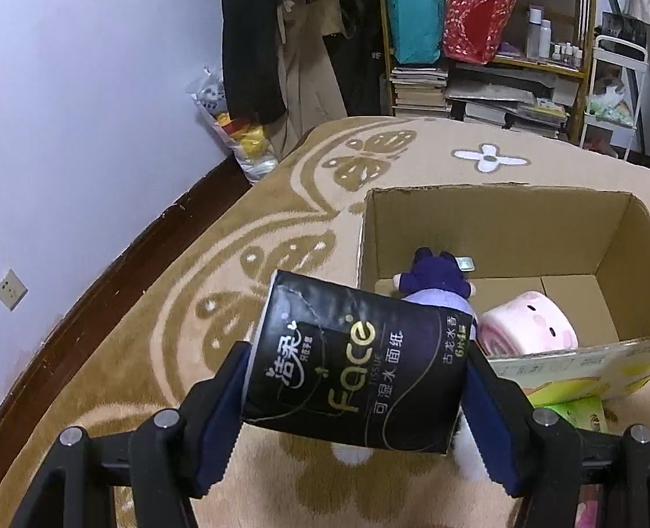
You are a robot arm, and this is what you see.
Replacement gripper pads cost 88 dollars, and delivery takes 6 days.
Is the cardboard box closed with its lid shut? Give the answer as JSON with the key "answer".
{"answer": "no"}
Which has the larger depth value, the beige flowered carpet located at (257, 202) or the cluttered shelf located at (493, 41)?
The cluttered shelf.
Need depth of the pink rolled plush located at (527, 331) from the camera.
Roughly 22.1 cm from the viewpoint.
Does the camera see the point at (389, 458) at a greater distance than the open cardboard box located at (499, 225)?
No
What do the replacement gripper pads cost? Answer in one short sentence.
The replacement gripper pads cost 88 dollars.
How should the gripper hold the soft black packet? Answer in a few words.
Gently, without crushing it
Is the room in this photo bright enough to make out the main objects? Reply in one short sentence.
Yes, the lighting is bright enough to see the main objects clearly.
